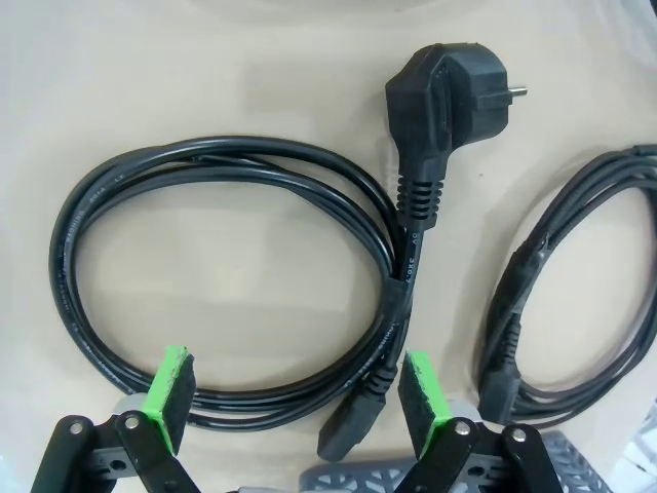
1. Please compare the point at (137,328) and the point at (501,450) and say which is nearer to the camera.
the point at (501,450)
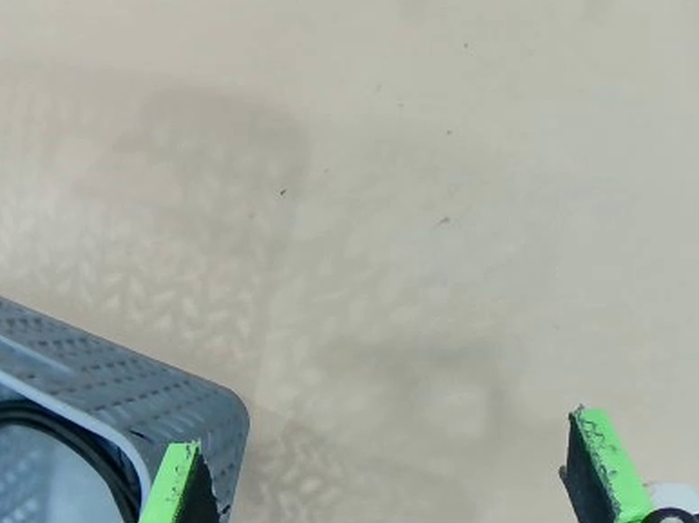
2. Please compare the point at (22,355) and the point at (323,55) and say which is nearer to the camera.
the point at (22,355)
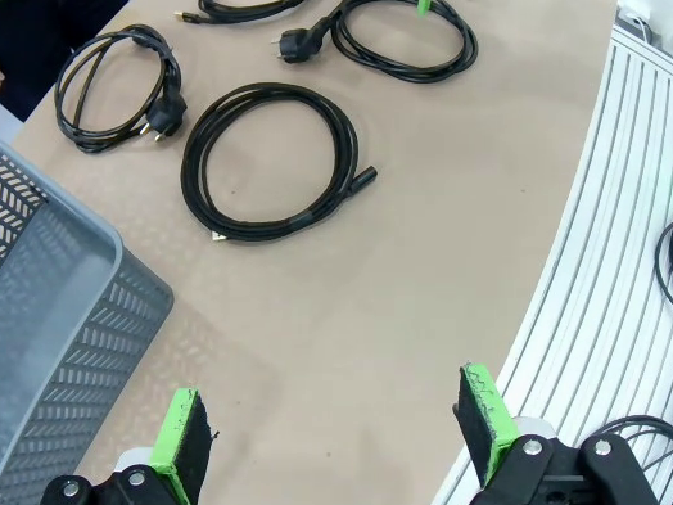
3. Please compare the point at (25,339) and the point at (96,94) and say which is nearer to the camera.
the point at (25,339)
